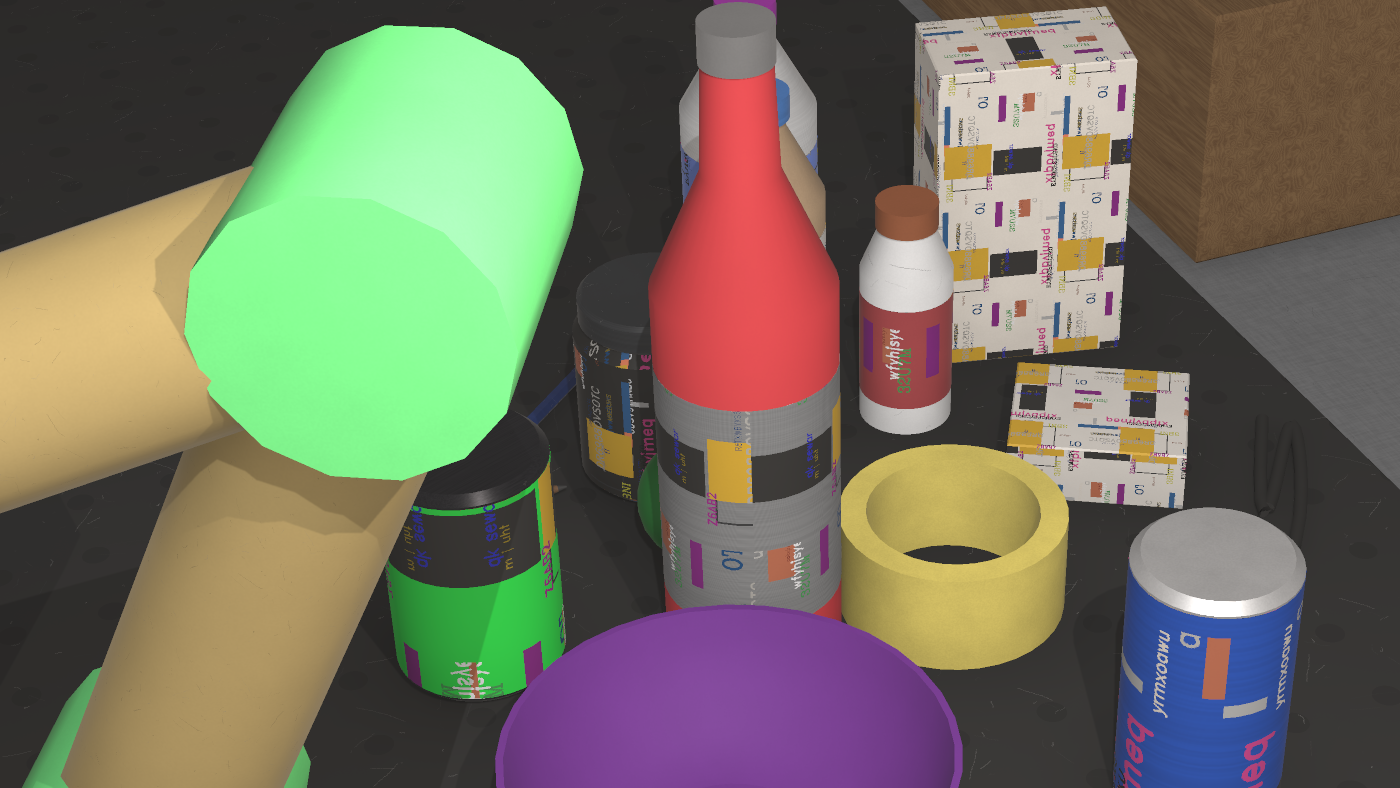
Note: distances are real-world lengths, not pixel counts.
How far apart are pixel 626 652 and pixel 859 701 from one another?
0.097 metres

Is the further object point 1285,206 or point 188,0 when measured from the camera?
point 1285,206

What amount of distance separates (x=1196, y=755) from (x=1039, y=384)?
0.287 meters

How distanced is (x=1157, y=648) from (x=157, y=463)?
527 millimetres

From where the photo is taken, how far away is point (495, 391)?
0.630 metres

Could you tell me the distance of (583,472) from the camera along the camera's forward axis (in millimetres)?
1244

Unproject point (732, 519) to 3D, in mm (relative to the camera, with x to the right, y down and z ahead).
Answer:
(13, 51, 1048)

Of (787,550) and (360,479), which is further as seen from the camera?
(787,550)

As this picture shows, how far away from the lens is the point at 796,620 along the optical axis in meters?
1.063

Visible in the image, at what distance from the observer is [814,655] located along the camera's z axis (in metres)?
1.063

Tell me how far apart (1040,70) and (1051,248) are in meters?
0.099

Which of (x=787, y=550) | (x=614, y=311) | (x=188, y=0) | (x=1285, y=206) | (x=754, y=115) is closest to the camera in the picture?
(x=754, y=115)

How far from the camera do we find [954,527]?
1180 millimetres

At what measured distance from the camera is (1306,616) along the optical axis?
1135mm

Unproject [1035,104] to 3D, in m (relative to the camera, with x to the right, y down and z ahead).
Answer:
(0.160, -0.138, 1.232)

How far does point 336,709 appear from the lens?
3.632 ft

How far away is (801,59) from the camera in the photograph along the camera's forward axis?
5.236 ft
